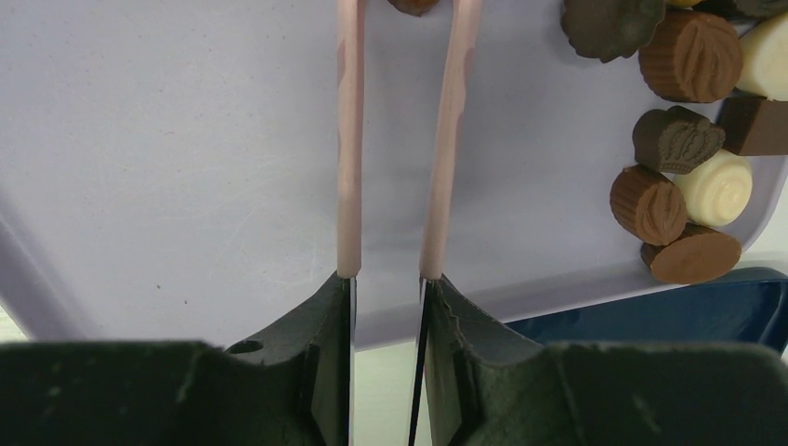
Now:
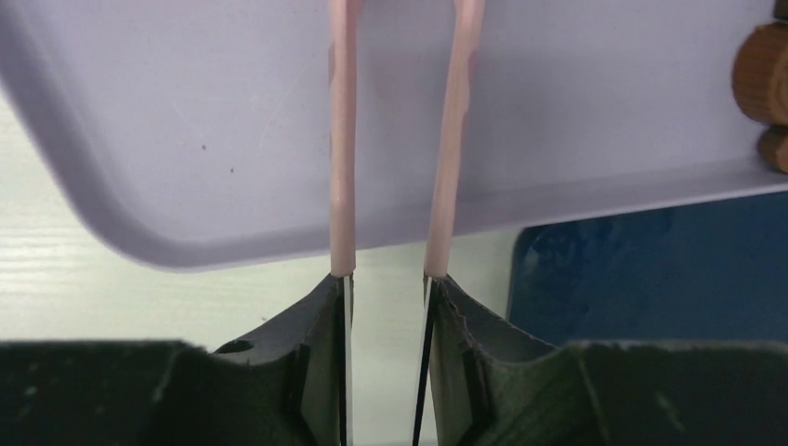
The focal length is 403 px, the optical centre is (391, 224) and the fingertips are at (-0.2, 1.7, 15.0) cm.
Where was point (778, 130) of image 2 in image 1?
[650, 245]
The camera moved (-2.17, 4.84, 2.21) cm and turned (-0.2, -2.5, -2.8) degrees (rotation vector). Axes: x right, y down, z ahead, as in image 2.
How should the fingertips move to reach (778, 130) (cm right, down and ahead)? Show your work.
Match in image 1: (650, 245)
Lens distortion: small
Corrected for the turn = (650, 245) rotated by (0.2, 2.5, 2.8) degrees = (674, 258)
Disparity in y = 258 - 130 = 128 px
Pixels from centre = 258 - 224 = 34 px
Depth = (focal length * move down - pixels from centre * move ahead) / disparity = (403 * 4.84 - 34 * 2.21) / 128 = (1950.52 - 75.14) / 128 = 1875.38 / 128 = 14.7 cm
Right of the camera = (x - centre x) * depth / focal length = (778 - 391) * 14.7 / 403 = 14.1 cm
Down from the camera = (y - centre y) * depth / focal length = (130 - 224) * 14.7 / 403 = -3.4 cm
From the fingertips = (right, down, depth) - fingertips = (14.1, -3.4, 14.7) - (-0.2, 1.7, 15.0) = (14.3, -5.1, -0.3) cm
Is that point where the fingertips would close? no
